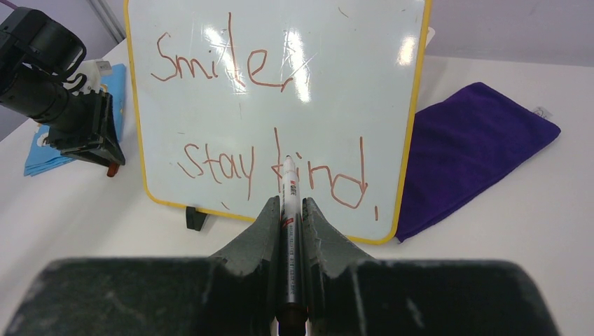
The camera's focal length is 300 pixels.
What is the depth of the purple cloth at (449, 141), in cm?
44.7
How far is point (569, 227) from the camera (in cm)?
35.0
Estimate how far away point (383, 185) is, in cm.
32.9
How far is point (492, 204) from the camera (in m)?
0.380
